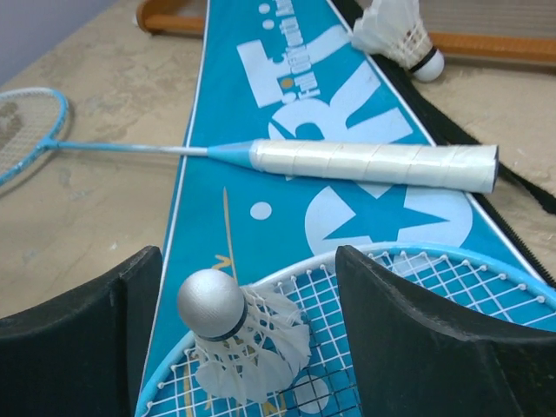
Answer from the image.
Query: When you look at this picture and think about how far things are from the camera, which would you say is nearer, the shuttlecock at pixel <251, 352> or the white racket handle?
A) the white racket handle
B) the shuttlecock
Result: B
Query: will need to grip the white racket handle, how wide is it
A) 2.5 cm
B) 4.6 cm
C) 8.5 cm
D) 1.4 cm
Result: A
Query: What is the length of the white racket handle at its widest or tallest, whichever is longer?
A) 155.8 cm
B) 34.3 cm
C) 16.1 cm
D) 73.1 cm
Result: C
